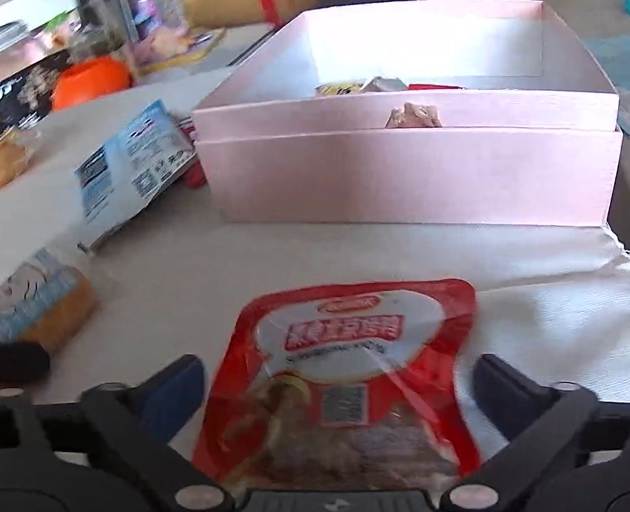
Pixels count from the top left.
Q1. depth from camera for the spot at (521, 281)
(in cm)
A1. Looks like 17.6 centimetres.

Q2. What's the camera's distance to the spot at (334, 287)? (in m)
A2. 0.146 metres.

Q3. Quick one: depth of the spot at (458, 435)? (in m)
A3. 0.105 metres or so.

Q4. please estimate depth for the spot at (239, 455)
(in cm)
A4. Around 10.8 centimetres.

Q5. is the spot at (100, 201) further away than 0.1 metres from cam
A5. Yes

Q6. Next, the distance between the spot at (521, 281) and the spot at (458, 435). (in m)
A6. It comes to 0.093 metres.

